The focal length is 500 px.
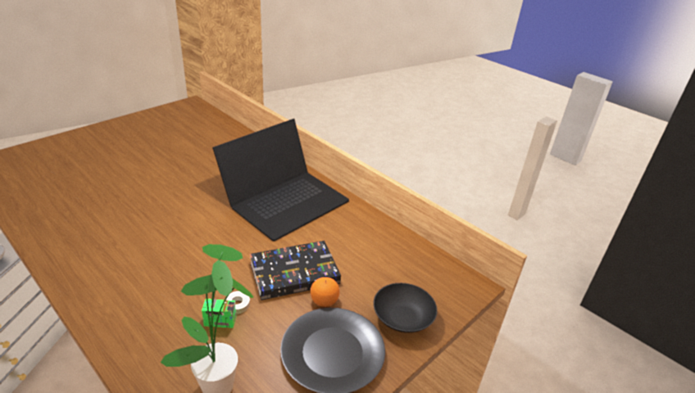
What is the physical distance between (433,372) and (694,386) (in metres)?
1.295

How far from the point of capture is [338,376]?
4.031 feet

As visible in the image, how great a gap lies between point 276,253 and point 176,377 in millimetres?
463

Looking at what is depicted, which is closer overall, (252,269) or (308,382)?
(308,382)

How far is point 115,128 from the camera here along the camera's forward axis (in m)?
2.158

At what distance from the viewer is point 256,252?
5.008 feet

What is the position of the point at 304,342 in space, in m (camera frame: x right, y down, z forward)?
(-0.112, 0.381, 1.303)

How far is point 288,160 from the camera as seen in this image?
6.200 feet

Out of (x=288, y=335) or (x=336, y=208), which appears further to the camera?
(x=336, y=208)

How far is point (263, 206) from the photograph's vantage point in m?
1.755

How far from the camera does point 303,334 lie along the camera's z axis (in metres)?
1.320

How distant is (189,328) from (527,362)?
1.779 meters

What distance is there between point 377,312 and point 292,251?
1.101 ft

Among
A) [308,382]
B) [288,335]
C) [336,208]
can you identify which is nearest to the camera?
[308,382]

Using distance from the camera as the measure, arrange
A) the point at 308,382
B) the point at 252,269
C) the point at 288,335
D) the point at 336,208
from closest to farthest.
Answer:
1. the point at 308,382
2. the point at 288,335
3. the point at 252,269
4. the point at 336,208

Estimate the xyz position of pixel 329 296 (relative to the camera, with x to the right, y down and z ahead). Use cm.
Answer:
(-4.8, 27.5, 137.1)

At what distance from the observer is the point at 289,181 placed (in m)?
1.897

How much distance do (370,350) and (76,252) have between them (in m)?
0.943

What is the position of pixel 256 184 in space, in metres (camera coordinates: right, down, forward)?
(-0.329, -0.043, 1.803)

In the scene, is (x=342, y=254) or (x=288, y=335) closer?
(x=288, y=335)

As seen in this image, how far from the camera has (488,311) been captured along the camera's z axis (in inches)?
65.24

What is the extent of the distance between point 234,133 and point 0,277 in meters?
1.044

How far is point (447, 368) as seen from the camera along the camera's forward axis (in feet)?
6.323
